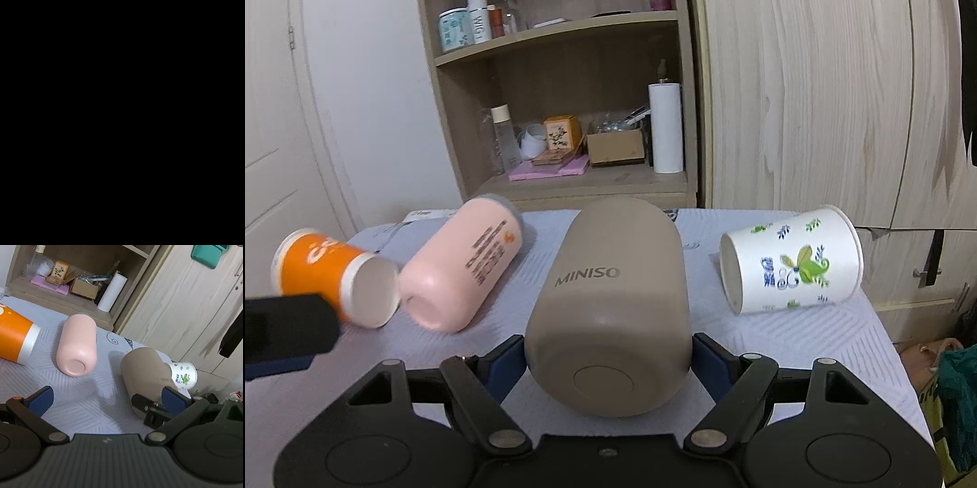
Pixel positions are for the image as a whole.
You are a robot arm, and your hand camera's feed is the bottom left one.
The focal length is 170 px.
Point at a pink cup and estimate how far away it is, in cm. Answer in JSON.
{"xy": [77, 346], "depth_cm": 22.9}
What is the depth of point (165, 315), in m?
0.660
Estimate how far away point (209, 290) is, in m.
0.598
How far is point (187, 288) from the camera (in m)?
0.591
